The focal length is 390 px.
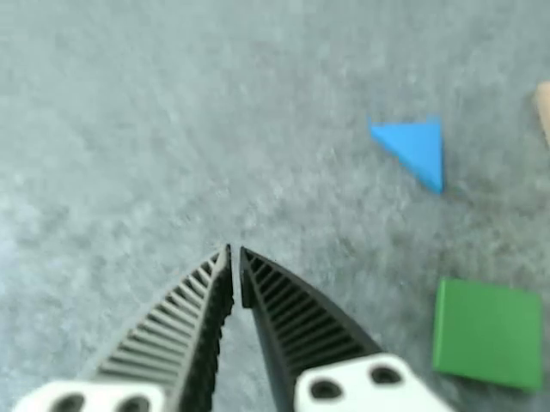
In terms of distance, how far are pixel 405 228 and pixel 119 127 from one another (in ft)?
0.614

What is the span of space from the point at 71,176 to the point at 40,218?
31 millimetres

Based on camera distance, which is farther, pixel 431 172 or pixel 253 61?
pixel 253 61

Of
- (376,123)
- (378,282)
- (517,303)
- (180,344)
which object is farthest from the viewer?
(376,123)

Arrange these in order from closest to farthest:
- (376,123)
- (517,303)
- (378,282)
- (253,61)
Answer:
(517,303)
(378,282)
(376,123)
(253,61)

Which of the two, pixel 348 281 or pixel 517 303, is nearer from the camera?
pixel 517 303

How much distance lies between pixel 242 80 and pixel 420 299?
0.165 meters

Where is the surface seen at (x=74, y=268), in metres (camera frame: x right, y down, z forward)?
(-0.110, 0.033, 0.214)

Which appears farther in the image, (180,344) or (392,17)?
(392,17)

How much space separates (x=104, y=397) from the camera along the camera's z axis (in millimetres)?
68

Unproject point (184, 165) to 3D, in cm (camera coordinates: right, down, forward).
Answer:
(-5.2, -2.5, 22.7)

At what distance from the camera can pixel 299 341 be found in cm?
8.8

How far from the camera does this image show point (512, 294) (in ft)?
0.489

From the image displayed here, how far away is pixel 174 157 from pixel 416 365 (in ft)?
0.547

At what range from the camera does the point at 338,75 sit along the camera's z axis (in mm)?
228

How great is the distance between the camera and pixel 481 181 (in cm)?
18.1

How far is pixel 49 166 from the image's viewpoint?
25.2cm

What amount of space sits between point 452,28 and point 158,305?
8.70 inches

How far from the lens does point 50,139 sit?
26.3 centimetres

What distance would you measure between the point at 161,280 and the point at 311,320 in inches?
4.89

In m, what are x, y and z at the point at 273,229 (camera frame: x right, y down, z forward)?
(0.000, 0.011, 0.196)

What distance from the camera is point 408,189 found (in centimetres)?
18.8

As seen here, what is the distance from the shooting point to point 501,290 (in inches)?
5.93
